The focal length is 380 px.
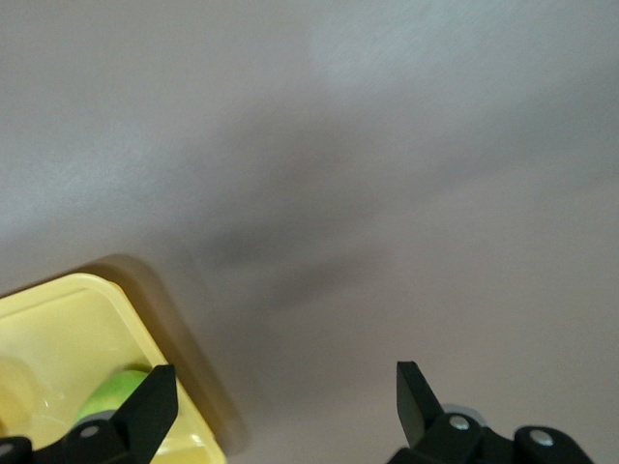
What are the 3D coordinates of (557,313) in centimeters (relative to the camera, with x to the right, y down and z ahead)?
(20.7, 6.8, 31.2)

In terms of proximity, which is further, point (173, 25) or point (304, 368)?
point (304, 368)

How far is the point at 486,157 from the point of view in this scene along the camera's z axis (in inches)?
10.65

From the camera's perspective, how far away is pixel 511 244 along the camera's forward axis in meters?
0.293

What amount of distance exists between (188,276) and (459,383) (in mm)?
270

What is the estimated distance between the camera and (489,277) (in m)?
0.306

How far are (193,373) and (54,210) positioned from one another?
0.201 meters

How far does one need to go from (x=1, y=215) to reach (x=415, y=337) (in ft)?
1.264

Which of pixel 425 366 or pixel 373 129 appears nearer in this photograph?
pixel 373 129

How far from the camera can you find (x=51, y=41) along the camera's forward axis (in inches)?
10.64

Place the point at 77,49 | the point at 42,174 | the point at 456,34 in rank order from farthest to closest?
the point at 42,174 → the point at 77,49 → the point at 456,34

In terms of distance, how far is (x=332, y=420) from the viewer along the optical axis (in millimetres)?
383

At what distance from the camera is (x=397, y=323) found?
331mm

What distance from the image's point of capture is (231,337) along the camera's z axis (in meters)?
0.356

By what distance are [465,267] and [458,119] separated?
11.8 cm

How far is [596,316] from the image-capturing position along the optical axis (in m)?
0.310

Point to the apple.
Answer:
[111, 396]

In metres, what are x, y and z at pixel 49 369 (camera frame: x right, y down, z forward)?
(-0.277, 0.144, 0.392)
